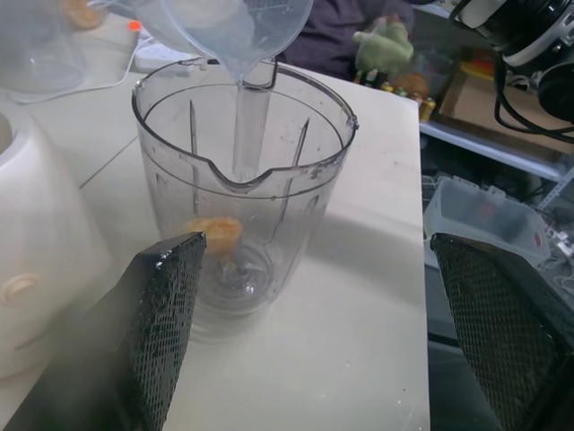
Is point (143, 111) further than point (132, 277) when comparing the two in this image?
Yes

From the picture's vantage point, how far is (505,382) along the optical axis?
68 mm

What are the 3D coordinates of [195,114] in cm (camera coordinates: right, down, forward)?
(-6.1, -6.8, 23.6)

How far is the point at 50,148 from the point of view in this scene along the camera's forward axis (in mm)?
209

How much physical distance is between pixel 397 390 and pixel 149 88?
0.28 meters

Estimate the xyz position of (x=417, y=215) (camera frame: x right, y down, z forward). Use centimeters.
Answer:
(16.5, 0.0, 44.4)

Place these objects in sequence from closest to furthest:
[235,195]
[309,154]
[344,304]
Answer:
[235,195], [309,154], [344,304]

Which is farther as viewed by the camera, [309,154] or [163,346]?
[309,154]

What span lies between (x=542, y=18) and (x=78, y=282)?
1.270ft

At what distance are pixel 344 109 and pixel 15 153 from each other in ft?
0.59

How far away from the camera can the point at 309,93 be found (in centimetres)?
23.2

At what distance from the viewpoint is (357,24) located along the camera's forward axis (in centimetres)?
97.5

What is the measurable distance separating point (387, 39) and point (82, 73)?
0.76 metres

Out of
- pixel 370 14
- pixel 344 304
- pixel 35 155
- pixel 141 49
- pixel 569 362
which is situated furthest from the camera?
pixel 370 14

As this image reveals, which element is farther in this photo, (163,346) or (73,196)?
(73,196)

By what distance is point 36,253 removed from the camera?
197mm

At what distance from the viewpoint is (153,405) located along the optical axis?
6.3 centimetres

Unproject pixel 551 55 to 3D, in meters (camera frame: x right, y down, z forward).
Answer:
(0.210, -0.128, 0.276)

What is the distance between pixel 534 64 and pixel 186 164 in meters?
0.30

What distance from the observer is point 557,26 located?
264mm

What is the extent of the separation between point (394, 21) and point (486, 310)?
3.497 ft

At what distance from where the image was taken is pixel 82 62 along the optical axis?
1.780 ft

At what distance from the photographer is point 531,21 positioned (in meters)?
0.27
